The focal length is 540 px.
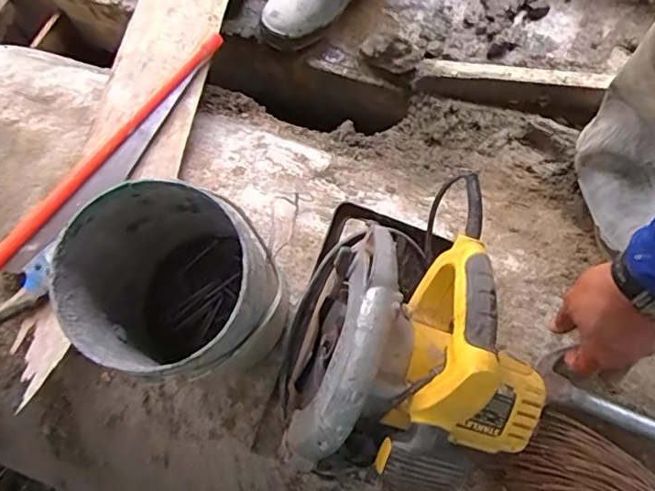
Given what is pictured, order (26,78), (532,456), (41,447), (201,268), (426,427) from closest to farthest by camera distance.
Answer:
(426,427) < (532,456) < (201,268) < (41,447) < (26,78)

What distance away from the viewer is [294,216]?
2.360 feet

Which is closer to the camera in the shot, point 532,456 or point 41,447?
point 532,456

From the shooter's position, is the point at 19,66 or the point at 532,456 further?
the point at 19,66

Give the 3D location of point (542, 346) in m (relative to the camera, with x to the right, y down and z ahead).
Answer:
(0.251, 0.118, 0.624)

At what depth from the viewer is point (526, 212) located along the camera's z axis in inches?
29.82

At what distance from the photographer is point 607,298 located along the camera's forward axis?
1.592 feet

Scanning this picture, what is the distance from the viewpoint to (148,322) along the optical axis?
2.126ft

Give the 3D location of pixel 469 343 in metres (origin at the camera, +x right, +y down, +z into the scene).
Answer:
(0.114, 0.079, 0.432)

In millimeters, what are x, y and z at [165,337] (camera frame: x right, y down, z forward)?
(-189, 108, 641)

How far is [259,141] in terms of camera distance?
0.829m

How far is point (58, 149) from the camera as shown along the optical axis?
0.765 m

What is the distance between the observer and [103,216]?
503 millimetres

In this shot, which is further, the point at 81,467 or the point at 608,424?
the point at 81,467

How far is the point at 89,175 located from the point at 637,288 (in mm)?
643

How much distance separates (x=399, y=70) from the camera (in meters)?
0.898

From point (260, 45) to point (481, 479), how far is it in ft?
2.593

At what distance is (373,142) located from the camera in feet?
2.836

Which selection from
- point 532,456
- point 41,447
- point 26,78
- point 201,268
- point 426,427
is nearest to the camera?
point 426,427

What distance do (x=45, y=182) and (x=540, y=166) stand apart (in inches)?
28.34

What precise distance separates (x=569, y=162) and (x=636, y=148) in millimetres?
199

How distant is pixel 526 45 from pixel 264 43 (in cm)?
47.2

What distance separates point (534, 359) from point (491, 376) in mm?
227
